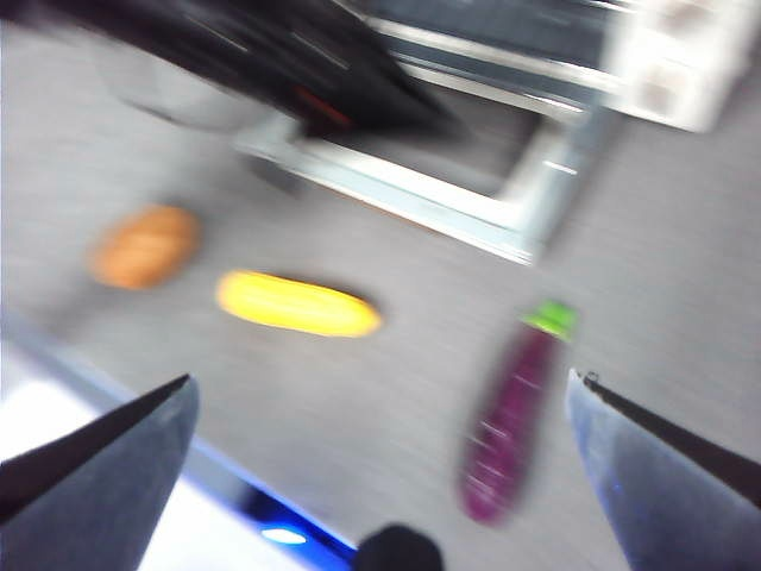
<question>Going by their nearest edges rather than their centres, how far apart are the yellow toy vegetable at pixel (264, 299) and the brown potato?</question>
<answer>around 3.6 centimetres</answer>
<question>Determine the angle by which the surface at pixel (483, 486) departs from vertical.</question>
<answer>around 82 degrees</answer>
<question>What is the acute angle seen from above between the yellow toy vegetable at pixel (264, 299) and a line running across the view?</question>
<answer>around 19 degrees</answer>
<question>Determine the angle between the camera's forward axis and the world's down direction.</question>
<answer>around 24 degrees</answer>
